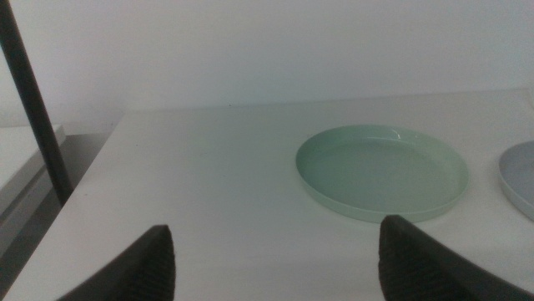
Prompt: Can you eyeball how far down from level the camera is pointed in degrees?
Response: about 29°

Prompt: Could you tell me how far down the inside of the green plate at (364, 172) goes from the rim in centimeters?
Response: about 1.5 centimetres

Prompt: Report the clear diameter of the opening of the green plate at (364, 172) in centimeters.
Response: about 17.7 centimetres

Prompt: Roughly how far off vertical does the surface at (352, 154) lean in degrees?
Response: about 89°

